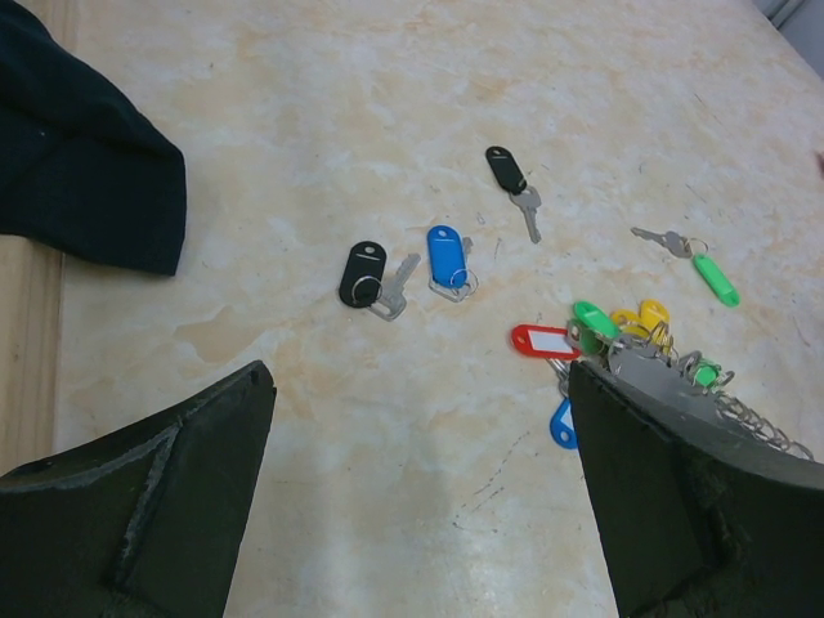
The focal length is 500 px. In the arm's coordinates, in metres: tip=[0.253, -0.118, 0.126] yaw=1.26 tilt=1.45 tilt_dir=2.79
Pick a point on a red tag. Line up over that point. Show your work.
Red tag: pixel (545, 341)
Going straight down, the gripper lands at: (360, 475)
Error right in the picture ≈ 0.108 m
Error up in the picture ≈ 0.087 m
Picture right, in the arm's axes = (cos(yaw), sin(yaw)) = (cos(1.26), sin(1.26)) = (0.306, 0.952)
Picture up, in the arm's axes = (-sin(yaw), cos(yaw)) = (-0.952, 0.306)
Move = error right · picture right + error up · picture up = 0.108 · (0.306, 0.952) + 0.087 · (-0.952, 0.306) = (-0.050, 0.129) m
New position = tip + move = (0.253, -0.118) + (-0.050, 0.129) = (0.203, 0.011) m
Distance to move = √((-0.050)² + 0.129²) = 0.138 m
Lined up to begin with (within 0.02 m)? 0.138 ≥ 0.02, so no
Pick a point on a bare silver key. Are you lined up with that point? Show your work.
Bare silver key: pixel (390, 299)
Going straight down, the gripper lands at: (360, 475)
Error right in the picture ≈ 0.011 m
Error up in the picture ≈ 0.101 m
Picture right, in the arm's axes = (cos(yaw), sin(yaw)) = (cos(1.26), sin(1.26)) = (0.306, 0.952)
Picture up, in the arm's axes = (-sin(yaw), cos(yaw)) = (-0.952, 0.306)
Move = error right · picture right + error up · picture up = 0.011 · (0.306, 0.952) + 0.101 · (-0.952, 0.306) = (-0.093, 0.041) m
New position = tip + move = (0.253, -0.118) + (-0.093, 0.041) = (0.160, -0.077) m
Distance to move = √((-0.093)² + 0.041²) = 0.102 m
Lined up (within 0.02 m)? 0.102 ≥ 0.02, so no
